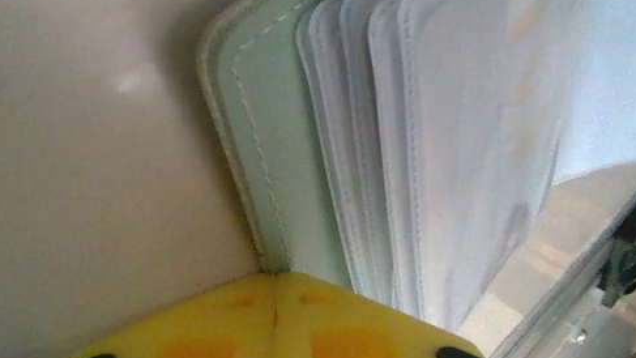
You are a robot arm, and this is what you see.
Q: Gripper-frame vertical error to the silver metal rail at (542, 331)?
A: down by 14.0 cm
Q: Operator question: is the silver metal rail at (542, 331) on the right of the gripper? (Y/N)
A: Y
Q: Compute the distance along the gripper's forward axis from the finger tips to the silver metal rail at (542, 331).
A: 11.2 cm
